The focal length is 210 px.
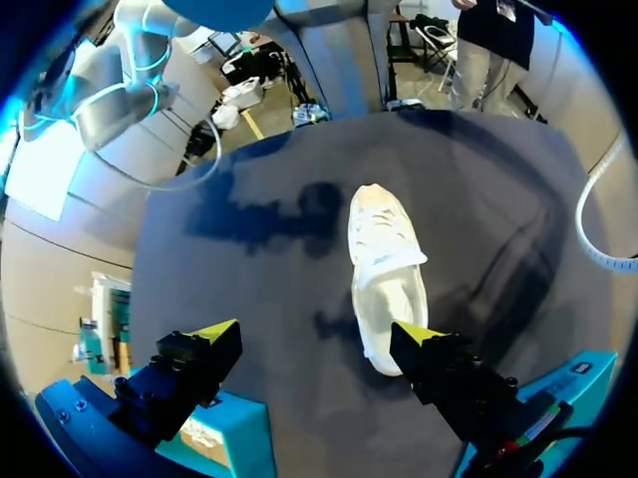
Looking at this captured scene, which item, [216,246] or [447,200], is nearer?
[447,200]

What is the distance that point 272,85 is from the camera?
2.009m

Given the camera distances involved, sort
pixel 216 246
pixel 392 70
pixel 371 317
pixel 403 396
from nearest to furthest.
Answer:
pixel 371 317, pixel 403 396, pixel 216 246, pixel 392 70

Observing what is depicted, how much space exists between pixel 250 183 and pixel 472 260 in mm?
499

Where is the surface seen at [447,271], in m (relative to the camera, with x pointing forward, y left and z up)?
(0.300, -0.215, -0.045)

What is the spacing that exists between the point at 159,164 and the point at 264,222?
2089mm

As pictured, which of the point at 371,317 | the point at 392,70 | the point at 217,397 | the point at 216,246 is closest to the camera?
the point at 371,317

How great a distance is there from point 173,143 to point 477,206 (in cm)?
255.7

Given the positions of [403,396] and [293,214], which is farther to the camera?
[293,214]

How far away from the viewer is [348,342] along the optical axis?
32.0 centimetres

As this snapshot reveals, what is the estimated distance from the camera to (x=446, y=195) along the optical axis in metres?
0.332

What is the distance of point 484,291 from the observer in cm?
26.6

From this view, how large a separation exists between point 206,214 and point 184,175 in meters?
0.254

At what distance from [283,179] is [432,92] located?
1.817 meters

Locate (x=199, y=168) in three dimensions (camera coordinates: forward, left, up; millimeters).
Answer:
(583, 384, 247)

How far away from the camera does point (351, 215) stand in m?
0.317

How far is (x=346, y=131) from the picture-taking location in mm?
439

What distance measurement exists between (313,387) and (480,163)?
55.2cm

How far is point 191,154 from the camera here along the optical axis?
1953 millimetres

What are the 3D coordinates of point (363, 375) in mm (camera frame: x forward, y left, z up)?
(295, -77, -219)

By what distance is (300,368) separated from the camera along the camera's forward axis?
0.330 metres

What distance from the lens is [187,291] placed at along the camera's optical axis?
0.460 meters

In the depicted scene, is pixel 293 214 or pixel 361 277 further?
pixel 293 214
